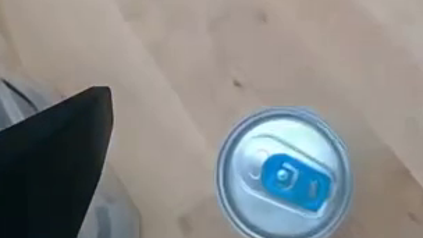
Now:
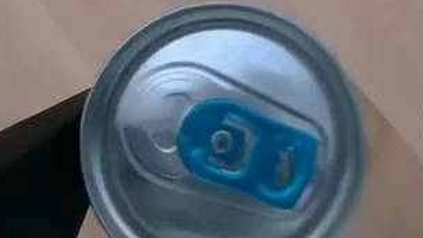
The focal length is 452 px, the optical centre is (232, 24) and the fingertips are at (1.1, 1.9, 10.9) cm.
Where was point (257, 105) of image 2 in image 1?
[300, 158]
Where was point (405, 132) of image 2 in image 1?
out of view
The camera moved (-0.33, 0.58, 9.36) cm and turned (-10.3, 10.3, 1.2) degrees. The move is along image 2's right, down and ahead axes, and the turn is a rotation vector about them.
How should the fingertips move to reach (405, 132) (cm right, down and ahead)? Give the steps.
Match in image 1: out of view, so can't triangulate
Depth ≈ 20.4 cm
Right of the camera = (x - centre x) * depth / focal length = (405 - 232) * 20.4 / 452 = 7.8 cm
Down from the camera = (y - centre y) * depth / focal length = (132 - 24) * 20.4 / 452 = 4.9 cm
From the fingertips = (right, down, depth) - fingertips = (7.8, 4.9, 20.4) - (1.1, 1.9, 10.9) = (6.7, 3.0, 9.5) cm
Would the fingertips close on that exact spot? no
